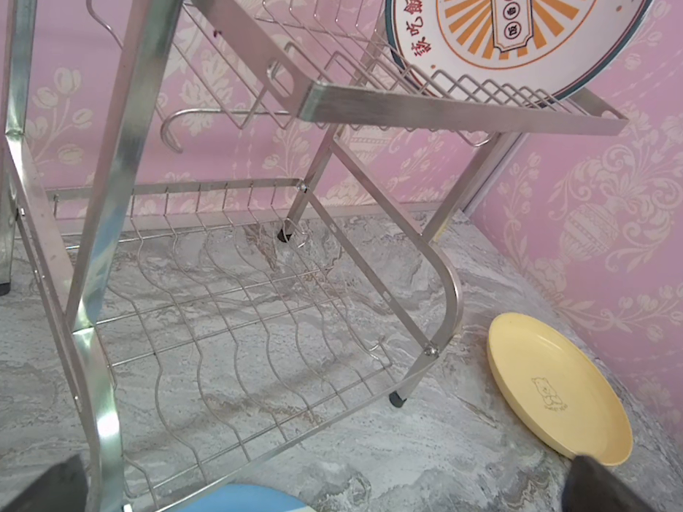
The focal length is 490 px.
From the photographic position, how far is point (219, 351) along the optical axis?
0.470 m

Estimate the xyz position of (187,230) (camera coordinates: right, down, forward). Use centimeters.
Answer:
(-17.8, -3.0, 55.8)

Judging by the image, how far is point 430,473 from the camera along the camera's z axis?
0.491 m

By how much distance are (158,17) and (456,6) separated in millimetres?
298

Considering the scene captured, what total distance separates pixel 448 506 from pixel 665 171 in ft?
1.909

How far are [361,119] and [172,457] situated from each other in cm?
32.9

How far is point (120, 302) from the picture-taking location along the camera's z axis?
1.490 feet

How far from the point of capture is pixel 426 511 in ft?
1.512

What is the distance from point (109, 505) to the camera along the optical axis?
250 millimetres

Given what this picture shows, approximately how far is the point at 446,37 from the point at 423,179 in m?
0.483

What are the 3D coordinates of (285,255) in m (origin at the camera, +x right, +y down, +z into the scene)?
(-0.070, -0.003, 0.610)

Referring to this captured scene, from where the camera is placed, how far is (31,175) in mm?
302

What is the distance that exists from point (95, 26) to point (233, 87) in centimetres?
14.9

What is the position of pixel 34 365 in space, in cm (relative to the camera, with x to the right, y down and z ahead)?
(-23.8, 7.7, 38.1)

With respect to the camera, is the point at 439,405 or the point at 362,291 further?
the point at 362,291

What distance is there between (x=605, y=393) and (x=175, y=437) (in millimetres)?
558

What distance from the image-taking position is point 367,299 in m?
0.625

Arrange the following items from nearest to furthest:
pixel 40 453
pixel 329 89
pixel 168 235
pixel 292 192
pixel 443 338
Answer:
pixel 329 89 → pixel 40 453 → pixel 443 338 → pixel 168 235 → pixel 292 192

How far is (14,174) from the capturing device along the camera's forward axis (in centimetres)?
30.3

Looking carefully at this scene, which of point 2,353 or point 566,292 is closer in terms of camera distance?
point 2,353

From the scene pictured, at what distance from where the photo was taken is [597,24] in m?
0.324

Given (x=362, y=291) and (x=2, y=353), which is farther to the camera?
(x=362, y=291)

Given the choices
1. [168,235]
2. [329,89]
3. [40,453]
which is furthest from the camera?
[168,235]
